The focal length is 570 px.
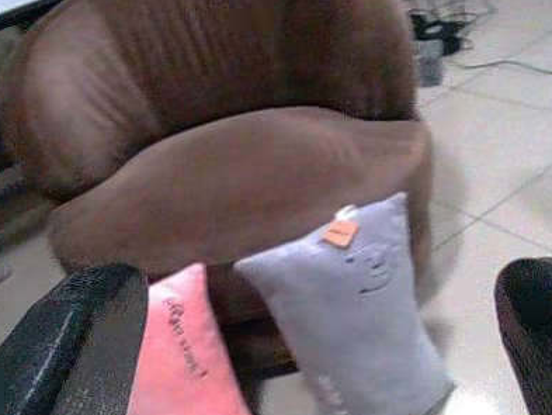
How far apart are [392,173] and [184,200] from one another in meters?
0.370

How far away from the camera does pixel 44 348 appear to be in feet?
0.228

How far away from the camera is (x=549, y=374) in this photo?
0.085 meters

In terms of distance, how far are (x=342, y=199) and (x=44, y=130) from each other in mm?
595

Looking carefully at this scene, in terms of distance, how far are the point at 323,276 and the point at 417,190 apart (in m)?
0.296

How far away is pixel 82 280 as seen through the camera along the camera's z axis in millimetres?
88

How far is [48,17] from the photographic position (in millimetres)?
1254

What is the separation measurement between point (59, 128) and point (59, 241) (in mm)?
231

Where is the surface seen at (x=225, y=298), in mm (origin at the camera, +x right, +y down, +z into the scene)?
(-85, 153, 954)

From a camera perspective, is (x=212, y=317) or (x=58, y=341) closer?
(x=58, y=341)

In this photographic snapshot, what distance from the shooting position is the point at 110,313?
82 millimetres

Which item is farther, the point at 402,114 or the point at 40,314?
the point at 402,114

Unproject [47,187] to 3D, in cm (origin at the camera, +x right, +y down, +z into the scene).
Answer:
(-46.0, -3.8, 115.7)

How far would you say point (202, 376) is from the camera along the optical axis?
92.1 centimetres

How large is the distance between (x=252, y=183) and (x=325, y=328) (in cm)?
29.2

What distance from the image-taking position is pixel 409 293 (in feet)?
3.031

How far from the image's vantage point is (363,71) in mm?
1113

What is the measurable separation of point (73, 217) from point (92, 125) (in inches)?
8.43

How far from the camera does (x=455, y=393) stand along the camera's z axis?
101.7 cm

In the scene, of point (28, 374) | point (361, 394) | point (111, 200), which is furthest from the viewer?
point (111, 200)

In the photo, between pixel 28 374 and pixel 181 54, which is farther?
pixel 181 54

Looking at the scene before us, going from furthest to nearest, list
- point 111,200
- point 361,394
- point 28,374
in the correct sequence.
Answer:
point 111,200 > point 361,394 > point 28,374

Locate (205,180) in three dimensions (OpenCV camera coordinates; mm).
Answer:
(-128, -47, 1047)
